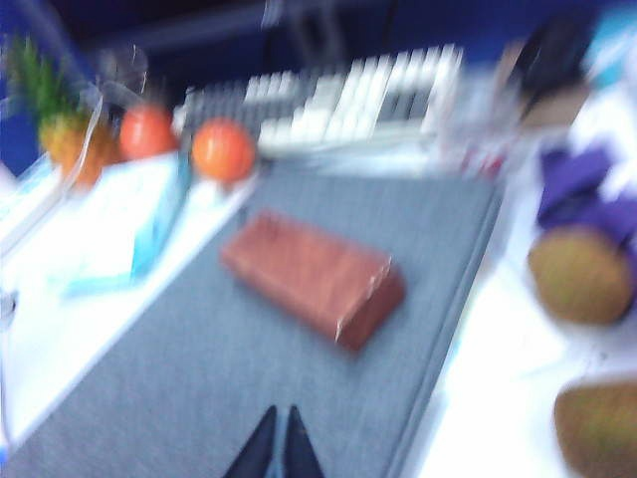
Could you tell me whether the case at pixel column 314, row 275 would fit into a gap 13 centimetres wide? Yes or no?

Yes

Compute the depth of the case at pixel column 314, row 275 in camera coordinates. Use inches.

Approximately 12.8 inches.

